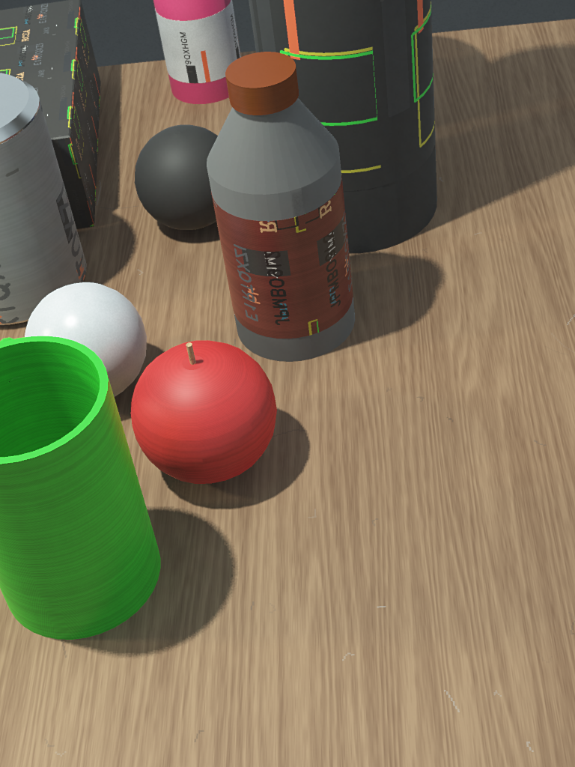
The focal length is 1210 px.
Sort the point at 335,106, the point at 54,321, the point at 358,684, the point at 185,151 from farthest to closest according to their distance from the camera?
the point at 185,151 > the point at 335,106 > the point at 54,321 > the point at 358,684

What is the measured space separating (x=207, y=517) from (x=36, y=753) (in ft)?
0.401

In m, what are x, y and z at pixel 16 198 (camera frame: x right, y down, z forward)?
(-0.130, -0.089, 0.580)

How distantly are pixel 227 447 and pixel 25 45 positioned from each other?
1.144 ft

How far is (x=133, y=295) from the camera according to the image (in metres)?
0.637

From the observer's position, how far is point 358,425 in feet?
1.804

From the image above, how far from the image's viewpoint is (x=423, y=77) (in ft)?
1.948

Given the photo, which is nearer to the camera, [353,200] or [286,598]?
[286,598]

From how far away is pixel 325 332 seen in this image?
579 millimetres

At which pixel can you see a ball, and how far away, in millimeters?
[177,177], 633 millimeters

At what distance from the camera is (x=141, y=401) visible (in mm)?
507

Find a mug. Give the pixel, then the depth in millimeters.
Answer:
(68, 494), 429 millimeters

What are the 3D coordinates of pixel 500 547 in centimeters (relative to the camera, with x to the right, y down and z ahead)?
(8.6, 6.7, 49.1)

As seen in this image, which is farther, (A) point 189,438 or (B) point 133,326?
(B) point 133,326

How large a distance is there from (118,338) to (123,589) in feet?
0.410

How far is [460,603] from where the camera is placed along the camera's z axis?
18.64 inches

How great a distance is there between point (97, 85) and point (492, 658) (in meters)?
0.490

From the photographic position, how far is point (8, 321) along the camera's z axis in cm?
62.3

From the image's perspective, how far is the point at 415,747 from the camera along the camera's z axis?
1.414 ft
